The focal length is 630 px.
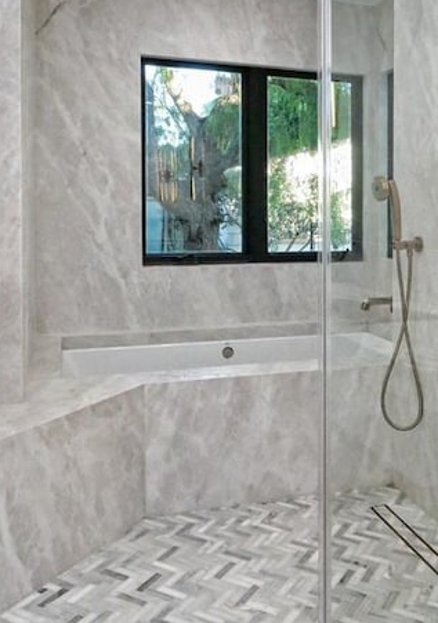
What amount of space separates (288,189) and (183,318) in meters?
1.03

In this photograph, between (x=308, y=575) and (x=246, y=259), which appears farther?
(x=246, y=259)

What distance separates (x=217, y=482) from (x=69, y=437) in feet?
2.34

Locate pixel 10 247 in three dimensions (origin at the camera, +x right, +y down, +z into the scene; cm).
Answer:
(-77, -25, 239)

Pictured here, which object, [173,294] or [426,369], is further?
[173,294]

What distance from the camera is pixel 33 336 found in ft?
11.5

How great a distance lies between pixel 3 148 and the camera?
7.70 feet

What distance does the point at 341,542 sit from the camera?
1422mm

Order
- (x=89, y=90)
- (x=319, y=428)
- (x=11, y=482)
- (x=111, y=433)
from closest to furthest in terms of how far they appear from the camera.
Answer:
(x=319, y=428) → (x=11, y=482) → (x=111, y=433) → (x=89, y=90)

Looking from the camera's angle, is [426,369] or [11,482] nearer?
[426,369]

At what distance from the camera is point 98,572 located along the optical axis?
2.29m

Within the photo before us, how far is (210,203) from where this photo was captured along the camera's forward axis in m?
3.93

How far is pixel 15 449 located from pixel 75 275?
170 centimetres

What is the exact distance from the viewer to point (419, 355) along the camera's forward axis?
1533 mm

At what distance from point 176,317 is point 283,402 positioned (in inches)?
50.6

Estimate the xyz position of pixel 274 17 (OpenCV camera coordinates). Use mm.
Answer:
(347, -1850, 3776)

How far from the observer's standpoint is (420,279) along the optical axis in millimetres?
1494

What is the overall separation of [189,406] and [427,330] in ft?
4.41

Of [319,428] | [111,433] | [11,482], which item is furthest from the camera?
[111,433]

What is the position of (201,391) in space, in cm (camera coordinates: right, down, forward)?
(-7, 33, 268)

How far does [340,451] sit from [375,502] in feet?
0.63

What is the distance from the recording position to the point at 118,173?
3683 mm

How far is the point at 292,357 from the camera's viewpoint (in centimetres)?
373
